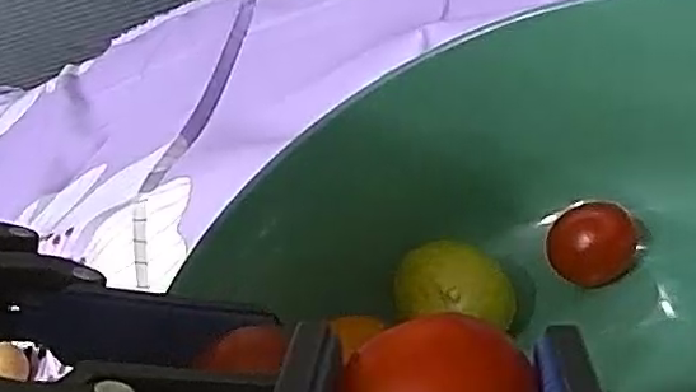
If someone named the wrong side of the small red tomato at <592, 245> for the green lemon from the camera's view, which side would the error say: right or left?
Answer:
Right
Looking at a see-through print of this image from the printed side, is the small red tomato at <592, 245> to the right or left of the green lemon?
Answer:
Right
